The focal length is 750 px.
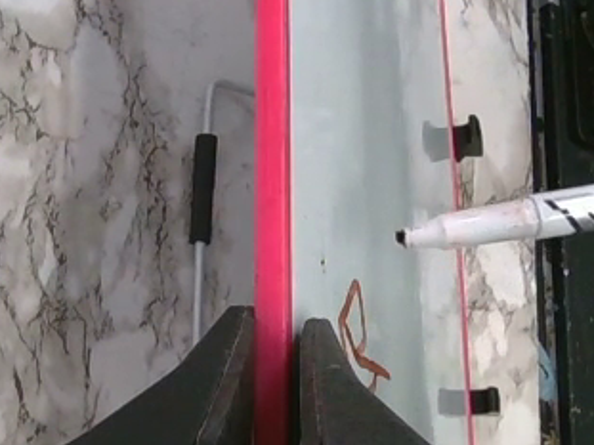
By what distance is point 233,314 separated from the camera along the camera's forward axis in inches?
5.54

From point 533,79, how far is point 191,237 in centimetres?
30.1

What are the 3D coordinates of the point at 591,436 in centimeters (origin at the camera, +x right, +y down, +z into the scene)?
(18.6, 13.5, 46.4)

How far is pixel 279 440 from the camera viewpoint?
0.408ft

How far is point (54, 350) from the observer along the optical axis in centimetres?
30.0

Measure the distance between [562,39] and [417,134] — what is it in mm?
294

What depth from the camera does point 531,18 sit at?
54.1 cm

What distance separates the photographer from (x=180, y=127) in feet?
1.17

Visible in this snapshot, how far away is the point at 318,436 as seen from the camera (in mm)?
86

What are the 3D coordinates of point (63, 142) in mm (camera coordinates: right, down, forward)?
(-100, -34, 324)

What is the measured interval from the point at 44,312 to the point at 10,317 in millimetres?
13

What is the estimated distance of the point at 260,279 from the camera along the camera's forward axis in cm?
13.9

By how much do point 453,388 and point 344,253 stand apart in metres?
0.20

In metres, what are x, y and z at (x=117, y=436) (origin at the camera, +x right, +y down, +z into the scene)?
(-0.020, 0.024, 0.084)

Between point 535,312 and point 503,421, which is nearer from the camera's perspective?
point 503,421

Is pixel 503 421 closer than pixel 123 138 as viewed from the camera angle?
No

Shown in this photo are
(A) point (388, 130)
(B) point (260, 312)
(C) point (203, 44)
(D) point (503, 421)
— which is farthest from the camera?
(D) point (503, 421)

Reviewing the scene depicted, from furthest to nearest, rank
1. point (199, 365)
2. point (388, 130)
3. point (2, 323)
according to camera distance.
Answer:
1. point (2, 323)
2. point (388, 130)
3. point (199, 365)

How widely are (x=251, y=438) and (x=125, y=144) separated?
0.23 meters

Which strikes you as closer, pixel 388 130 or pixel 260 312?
pixel 260 312

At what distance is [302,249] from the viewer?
152 mm

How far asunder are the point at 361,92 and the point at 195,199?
0.483ft

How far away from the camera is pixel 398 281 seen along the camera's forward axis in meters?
0.24
